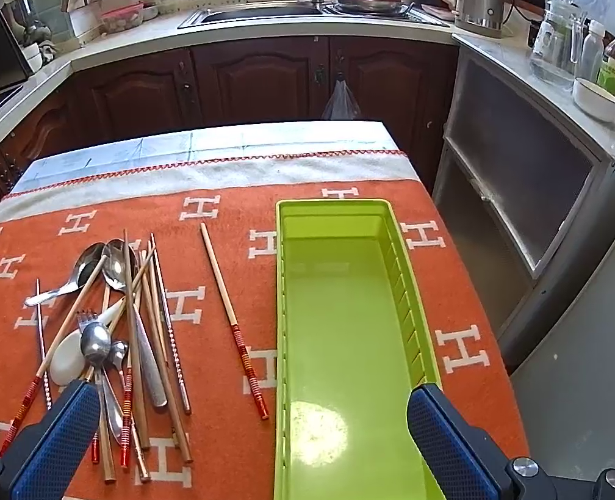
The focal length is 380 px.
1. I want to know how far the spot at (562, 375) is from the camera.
59 cm
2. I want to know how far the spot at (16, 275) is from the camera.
37 cm
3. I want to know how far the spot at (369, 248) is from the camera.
40 cm
